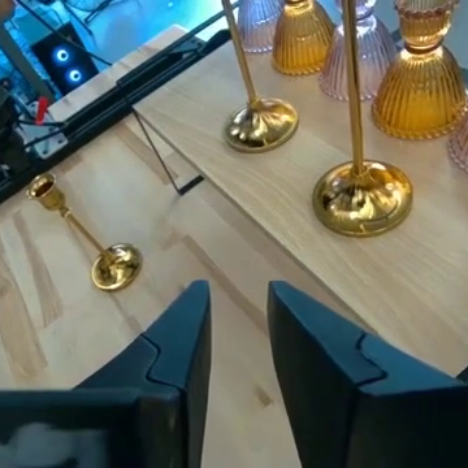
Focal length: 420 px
- For someone behind the camera facing the same way, is the gold candlestick at (118, 264) on their left-hand side?
- Yes
- Would someone who claims the gold candlestick at (118, 264) lies right of the image centre be mistaken?
- Yes
